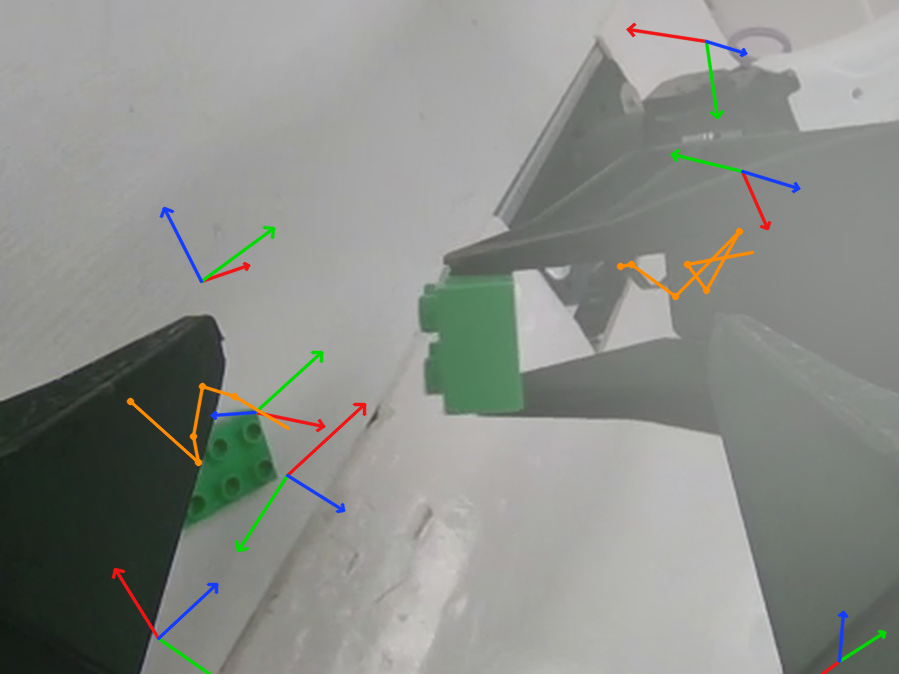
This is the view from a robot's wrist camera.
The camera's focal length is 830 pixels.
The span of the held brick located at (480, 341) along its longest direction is 1.3 inches.
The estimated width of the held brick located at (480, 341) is 0.8 inches.
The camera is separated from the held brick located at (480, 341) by 7.7 inches.
